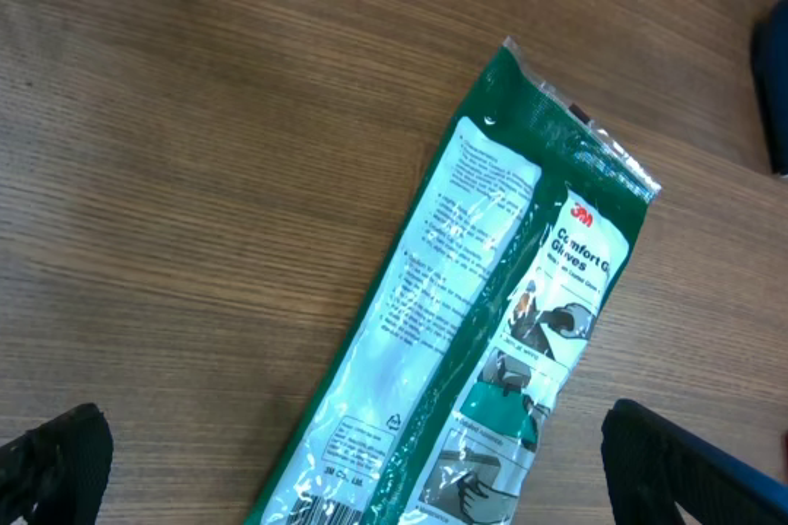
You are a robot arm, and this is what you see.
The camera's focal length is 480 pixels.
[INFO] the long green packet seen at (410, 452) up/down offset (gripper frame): Down: 10.9 cm
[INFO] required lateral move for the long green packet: Right
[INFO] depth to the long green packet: 22.6 cm
